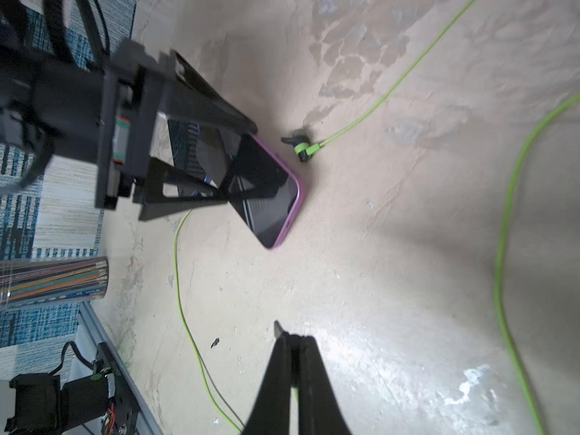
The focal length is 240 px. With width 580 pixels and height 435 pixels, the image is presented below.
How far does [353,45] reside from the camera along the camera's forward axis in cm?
18.8

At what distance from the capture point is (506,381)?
0.118 meters

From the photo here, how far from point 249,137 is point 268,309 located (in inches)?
5.76

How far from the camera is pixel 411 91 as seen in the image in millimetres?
157

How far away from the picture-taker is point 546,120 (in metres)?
0.116

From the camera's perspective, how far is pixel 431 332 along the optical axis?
13.9cm

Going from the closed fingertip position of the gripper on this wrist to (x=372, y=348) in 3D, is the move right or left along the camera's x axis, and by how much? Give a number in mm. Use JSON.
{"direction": "right", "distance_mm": 52}

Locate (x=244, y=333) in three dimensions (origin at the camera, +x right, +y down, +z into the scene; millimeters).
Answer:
(-44, 106, 240)

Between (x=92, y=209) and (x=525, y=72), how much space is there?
81.2 cm

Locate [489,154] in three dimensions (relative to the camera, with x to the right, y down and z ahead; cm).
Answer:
(10.7, -3.2, 12.9)

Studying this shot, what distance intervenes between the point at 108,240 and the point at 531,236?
66.8 cm

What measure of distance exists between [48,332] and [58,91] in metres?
0.741

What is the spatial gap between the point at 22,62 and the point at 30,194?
59.7 cm

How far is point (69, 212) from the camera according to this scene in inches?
23.83

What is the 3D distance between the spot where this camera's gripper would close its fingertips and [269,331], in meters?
0.133

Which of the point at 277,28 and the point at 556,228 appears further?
the point at 277,28

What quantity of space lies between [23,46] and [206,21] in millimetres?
266

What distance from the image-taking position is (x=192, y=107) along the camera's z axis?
0.539 feet

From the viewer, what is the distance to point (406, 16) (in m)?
0.163

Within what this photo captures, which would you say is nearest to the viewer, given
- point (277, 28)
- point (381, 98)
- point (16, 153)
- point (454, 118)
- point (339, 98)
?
point (454, 118)

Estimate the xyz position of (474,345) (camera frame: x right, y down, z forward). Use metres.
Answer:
(0.097, 0.063, 0.127)

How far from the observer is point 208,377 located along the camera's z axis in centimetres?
27.0

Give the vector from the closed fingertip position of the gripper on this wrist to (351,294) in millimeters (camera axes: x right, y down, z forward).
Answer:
(41, 1, 77)

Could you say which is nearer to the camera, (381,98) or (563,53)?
(563,53)

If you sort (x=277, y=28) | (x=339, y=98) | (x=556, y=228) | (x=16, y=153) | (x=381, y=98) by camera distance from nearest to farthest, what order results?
1. (x=556, y=228)
2. (x=381, y=98)
3. (x=339, y=98)
4. (x=277, y=28)
5. (x=16, y=153)

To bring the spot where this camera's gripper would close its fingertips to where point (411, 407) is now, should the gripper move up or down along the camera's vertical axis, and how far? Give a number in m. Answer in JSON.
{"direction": "down", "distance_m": 0.054}

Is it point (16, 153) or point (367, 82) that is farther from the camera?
point (16, 153)
